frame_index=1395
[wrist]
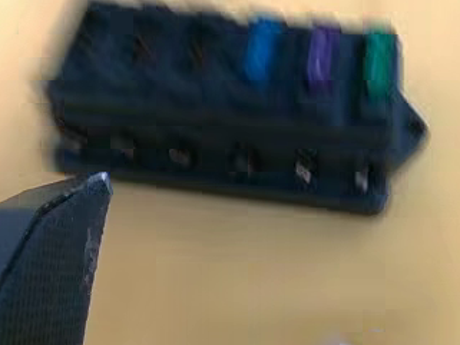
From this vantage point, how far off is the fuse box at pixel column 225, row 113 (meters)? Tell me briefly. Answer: 0.150 metres, roughly.
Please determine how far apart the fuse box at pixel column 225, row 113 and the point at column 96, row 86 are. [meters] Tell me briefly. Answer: 0.036 metres
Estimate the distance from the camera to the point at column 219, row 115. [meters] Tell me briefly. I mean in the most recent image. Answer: It's about 0.150 metres away.
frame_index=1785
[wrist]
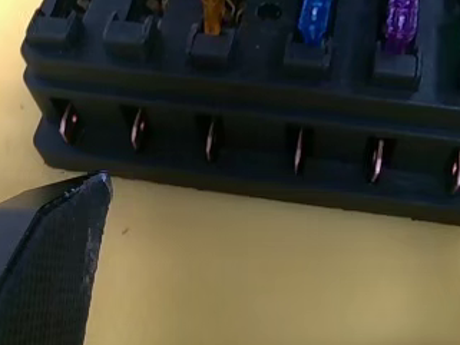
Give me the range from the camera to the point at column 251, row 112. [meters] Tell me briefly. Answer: Maybe 0.106 metres.
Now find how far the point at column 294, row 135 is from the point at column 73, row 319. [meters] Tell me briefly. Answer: 0.053 metres
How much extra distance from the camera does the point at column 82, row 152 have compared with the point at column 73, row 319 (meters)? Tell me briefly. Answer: That's about 0.035 metres.
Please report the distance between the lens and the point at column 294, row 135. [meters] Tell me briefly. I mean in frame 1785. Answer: Close to 0.112 metres.
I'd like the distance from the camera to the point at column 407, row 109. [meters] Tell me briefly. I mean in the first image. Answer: 0.169 metres.
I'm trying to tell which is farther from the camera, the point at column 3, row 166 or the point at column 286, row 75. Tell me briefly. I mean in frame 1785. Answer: The point at column 3, row 166 is further.
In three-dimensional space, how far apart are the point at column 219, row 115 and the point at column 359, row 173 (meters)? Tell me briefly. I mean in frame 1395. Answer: Best guess: 0.041 metres.
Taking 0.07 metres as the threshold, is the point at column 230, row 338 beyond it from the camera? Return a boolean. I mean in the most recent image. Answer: true
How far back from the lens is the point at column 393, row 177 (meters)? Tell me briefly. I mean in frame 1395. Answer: About 0.165 metres.
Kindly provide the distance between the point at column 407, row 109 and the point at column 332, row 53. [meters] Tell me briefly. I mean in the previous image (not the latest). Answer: 0.033 metres
